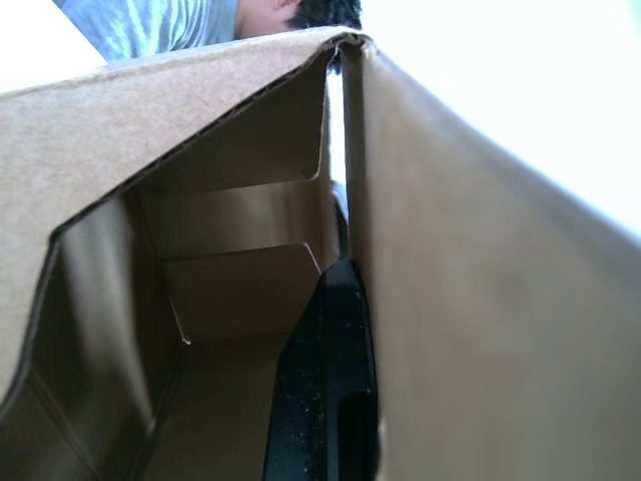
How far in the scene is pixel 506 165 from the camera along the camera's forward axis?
0.158 ft

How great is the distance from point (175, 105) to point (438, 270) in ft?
0.144

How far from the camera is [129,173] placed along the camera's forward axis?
4.8 centimetres

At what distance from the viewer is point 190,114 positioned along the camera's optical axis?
1.96 inches

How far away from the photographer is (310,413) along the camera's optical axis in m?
0.057

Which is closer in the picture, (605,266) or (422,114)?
(605,266)

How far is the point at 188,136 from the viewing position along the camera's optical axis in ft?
0.162

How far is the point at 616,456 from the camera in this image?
1.47 inches

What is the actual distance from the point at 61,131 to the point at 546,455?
7.2 centimetres

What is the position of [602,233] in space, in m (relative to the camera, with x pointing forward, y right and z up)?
(0.039, 0.028, 0.000)

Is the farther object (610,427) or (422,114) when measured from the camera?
(422,114)

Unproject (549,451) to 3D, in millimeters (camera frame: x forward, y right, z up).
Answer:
(45, 26, -24)

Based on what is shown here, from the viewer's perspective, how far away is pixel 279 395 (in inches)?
2.43

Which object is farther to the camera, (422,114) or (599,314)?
(422,114)

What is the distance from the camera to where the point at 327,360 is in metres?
0.062

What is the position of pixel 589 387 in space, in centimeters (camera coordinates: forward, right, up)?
(4.0, 2.7, -1.5)

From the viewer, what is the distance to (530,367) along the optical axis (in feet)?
0.154

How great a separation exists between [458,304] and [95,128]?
0.055 m

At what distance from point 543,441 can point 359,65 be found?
0.061 metres

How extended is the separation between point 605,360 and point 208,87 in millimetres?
55

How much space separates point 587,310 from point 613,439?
0.041 feet
